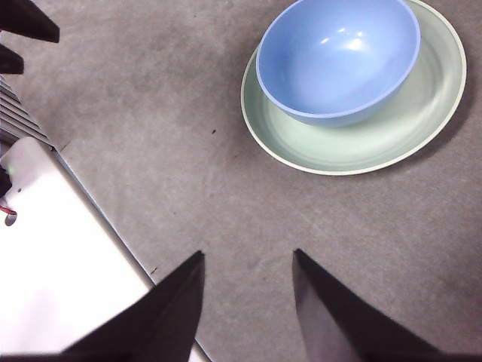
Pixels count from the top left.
the blue bowl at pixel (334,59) distance (gripper tips): 284 mm
range to the plate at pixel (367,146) from gripper tips: 213 mm
